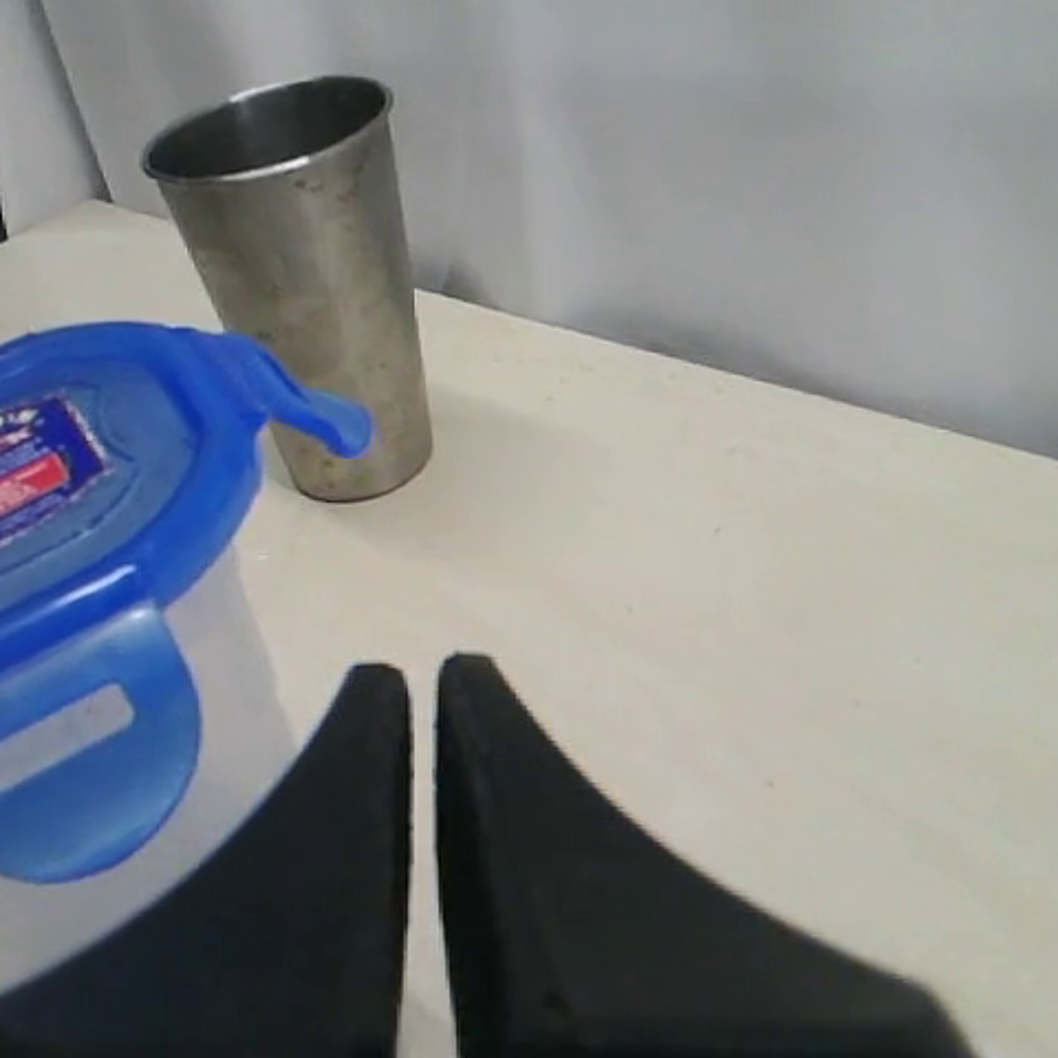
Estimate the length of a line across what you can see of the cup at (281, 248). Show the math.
Physical span ≈ 15.9 cm
Endpoints: (262, 88), (311, 495)
Span in the image = √((311 − 262)² + (495 − 88)²) = 410 px
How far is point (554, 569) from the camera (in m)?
0.389
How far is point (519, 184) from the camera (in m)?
0.501
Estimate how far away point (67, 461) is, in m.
0.162
